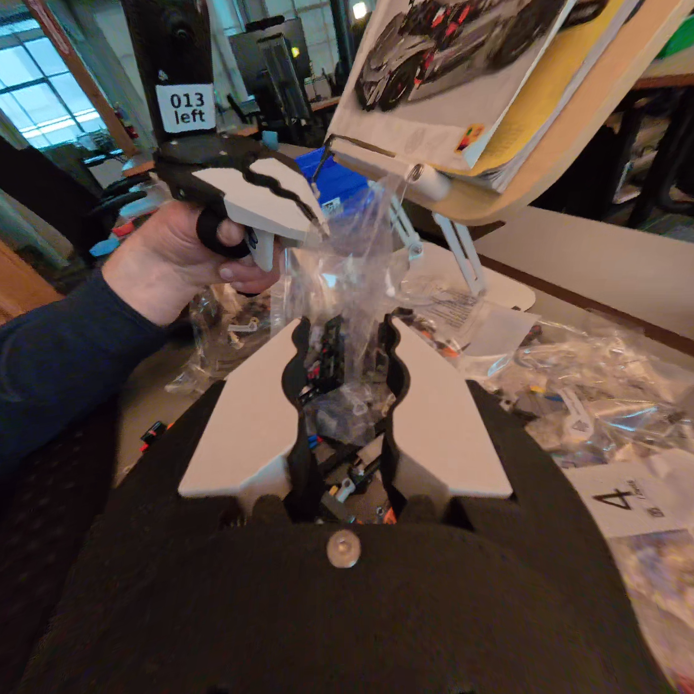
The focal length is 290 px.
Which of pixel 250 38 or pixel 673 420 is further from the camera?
pixel 250 38

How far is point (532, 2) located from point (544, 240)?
0.314 meters

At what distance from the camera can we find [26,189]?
109.3 centimetres

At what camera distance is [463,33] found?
19.8cm

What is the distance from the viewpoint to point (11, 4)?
135.87 inches

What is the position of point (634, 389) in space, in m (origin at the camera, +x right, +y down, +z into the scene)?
(0.202, 0.030, 0.204)

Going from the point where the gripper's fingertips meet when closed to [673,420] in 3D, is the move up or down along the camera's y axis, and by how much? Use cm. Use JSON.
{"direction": "down", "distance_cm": 6.1}

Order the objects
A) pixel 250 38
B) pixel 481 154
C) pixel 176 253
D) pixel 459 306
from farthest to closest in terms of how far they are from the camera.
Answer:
pixel 250 38, pixel 459 306, pixel 176 253, pixel 481 154

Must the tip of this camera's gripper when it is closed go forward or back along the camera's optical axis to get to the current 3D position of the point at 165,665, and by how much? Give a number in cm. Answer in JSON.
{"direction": "back", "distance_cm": 11.5}

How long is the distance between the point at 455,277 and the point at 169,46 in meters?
0.343

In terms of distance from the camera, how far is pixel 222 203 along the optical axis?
0.176 meters

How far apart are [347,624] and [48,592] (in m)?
0.308

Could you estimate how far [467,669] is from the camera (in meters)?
0.038

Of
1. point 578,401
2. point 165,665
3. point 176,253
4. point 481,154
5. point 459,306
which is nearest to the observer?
point 165,665

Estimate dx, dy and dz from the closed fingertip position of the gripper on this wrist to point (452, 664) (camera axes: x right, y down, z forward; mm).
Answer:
(13, 57, -114)

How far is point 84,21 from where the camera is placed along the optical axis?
4.520 metres

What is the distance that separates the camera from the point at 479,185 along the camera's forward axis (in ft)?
0.582

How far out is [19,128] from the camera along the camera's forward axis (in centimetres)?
436.5

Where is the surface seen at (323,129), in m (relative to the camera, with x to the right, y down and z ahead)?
(-0.318, -2.928, 3.914)

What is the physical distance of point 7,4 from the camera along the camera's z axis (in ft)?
11.241

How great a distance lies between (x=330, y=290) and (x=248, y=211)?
0.265 ft

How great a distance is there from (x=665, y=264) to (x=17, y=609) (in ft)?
2.194

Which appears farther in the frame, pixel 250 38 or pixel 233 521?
pixel 250 38

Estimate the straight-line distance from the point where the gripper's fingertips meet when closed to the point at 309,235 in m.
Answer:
0.050

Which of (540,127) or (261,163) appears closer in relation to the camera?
(540,127)

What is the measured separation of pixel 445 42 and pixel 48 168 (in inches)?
79.98

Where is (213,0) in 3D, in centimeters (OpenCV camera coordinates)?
(-226.4, -587.9, 493.6)
